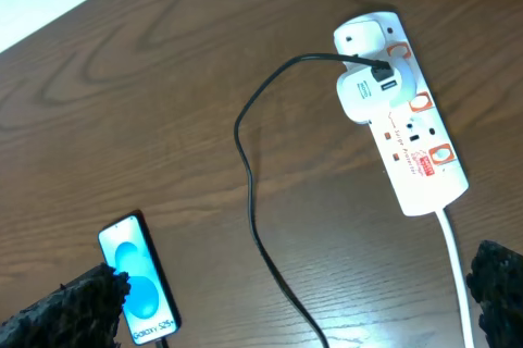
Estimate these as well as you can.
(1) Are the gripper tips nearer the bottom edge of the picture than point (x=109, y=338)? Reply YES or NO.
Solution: NO.
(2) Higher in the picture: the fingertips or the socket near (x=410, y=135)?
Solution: The socket near (x=410, y=135).
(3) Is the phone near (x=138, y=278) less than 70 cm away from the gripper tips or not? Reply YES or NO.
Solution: YES.
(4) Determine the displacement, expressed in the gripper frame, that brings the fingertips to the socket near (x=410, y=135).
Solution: 12.3 cm right, 5.3 cm down and 24.8 cm forward.
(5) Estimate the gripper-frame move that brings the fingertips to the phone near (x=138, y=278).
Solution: 18.7 cm left, 26.5 cm down and 27.5 cm forward.
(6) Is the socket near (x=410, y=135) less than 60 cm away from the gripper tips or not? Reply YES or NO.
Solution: YES.
